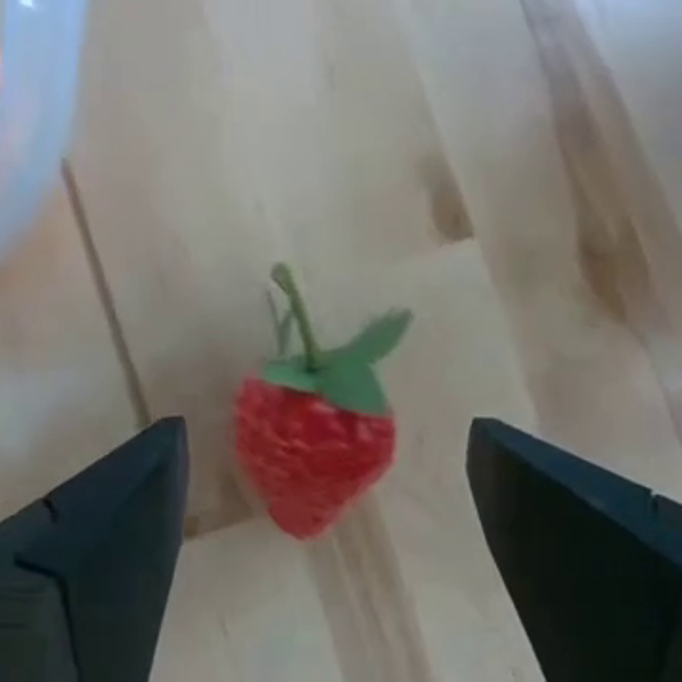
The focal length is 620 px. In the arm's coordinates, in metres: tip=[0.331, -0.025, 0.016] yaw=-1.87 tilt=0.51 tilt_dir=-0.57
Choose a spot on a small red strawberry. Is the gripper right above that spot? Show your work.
Small red strawberry: at (315, 449)
Spot straight below the gripper: (347, 447)
Gap right in the image ≈ -0.006 m
Gap up in the image ≈ -0.001 m
Image right, in the arm's axes = (cos(yaw), sin(yaw)) = (cos(-1.87), sin(-1.87)) = (-0.295, -0.956)
Image up, in the arm's axes = (-sin(yaw), cos(yaw)) = (0.956, -0.295)
Move = gap right × image right + gap up × image up = -0.006 × (-0.295, -0.956) + (-0.001) × (0.956, -0.295) = (0.001, 0.006) m
New position = tip + move = (0.331, -0.025) + (0.001, 0.006) = (0.332, -0.019) m
Distance to move = √(0.001² + 0.006²) = 0.006 m
Lined up (within 0.02 m)? 0.006 < 0.02, so yes
